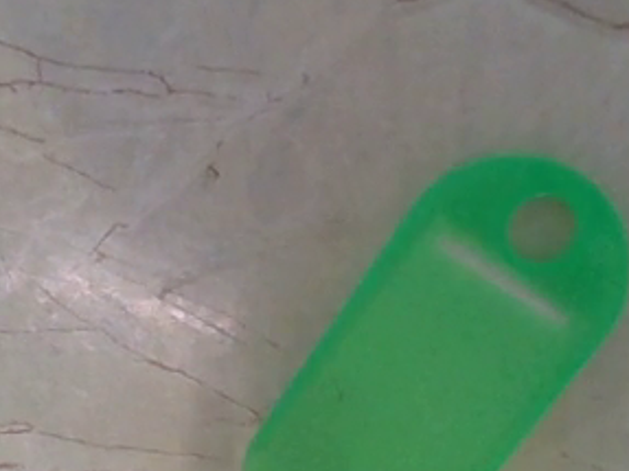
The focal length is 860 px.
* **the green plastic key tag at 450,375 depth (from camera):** 3.3 in
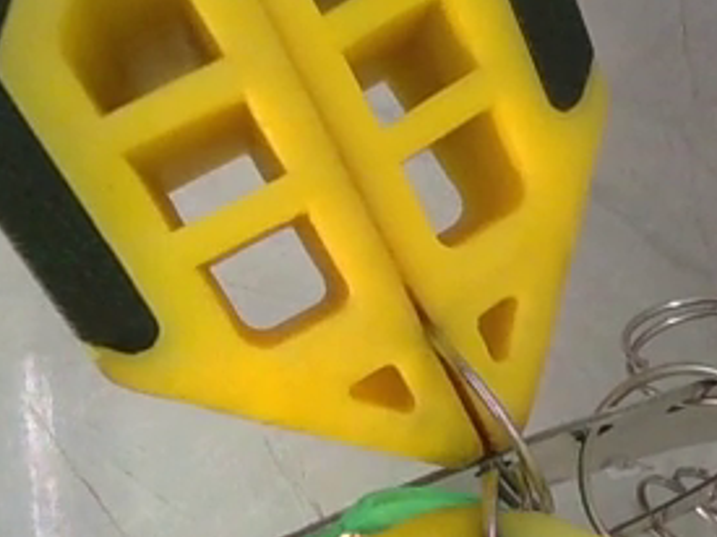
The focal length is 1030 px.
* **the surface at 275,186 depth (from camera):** 3.3 in
